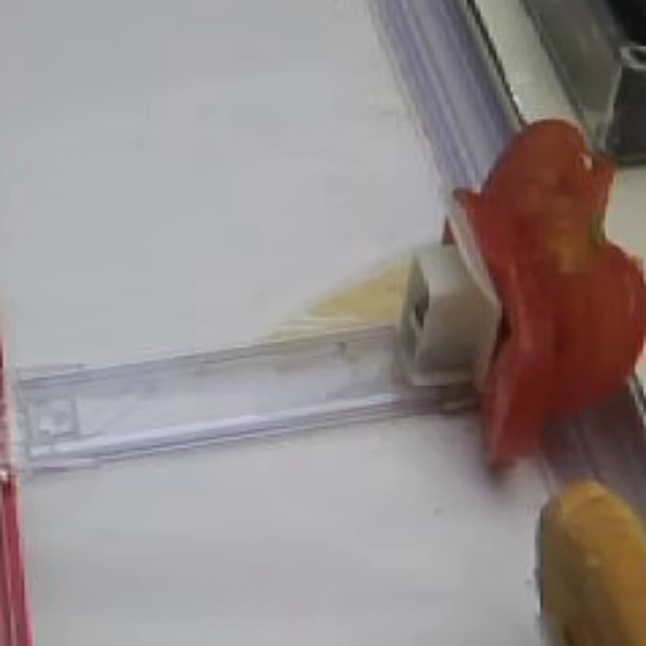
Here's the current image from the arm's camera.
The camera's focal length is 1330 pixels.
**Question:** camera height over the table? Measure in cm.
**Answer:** 32.5 centimeters

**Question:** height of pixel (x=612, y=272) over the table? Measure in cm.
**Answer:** 5.2 centimeters

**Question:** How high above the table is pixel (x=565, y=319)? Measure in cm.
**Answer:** 4.2 centimeters

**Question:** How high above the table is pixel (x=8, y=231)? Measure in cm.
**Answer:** 0.0 centimeters

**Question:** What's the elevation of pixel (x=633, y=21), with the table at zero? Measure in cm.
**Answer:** 3.5 centimeters

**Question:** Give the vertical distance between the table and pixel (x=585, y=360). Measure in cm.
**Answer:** 4.1 centimeters

